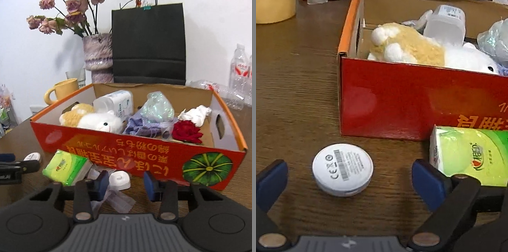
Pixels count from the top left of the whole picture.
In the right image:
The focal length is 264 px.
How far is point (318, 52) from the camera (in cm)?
32.3
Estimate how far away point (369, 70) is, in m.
0.165
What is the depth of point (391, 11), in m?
0.361
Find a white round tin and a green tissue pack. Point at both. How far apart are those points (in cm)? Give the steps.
White round tin: pixel (342, 169), depth ≈ 16.9 cm
Green tissue pack: pixel (479, 155), depth ≈ 16.1 cm
Difference in the image plane ≈ 9.3 cm
Depth difference = 16.9 − 16.1 = 0.8 cm
Total distance = √(difference in the image plane² + depth difference²) = √(9.3² + 0.8²) = 9.3 cm
